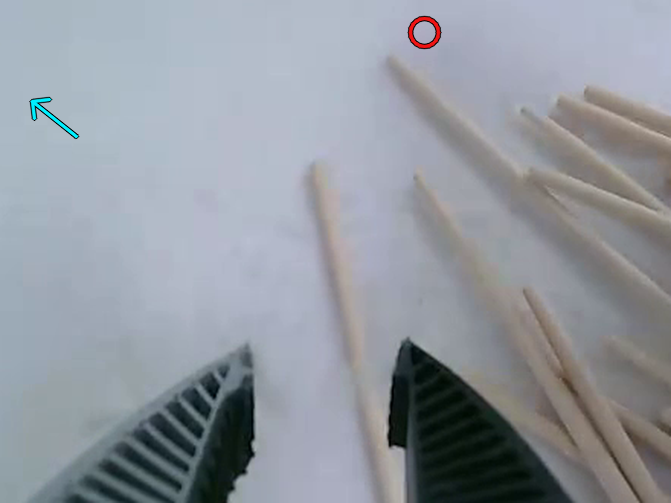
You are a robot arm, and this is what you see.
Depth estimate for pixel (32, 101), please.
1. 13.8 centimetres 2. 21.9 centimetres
2. 21.9 centimetres
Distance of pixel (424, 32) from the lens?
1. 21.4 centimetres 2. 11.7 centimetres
1. 21.4 centimetres
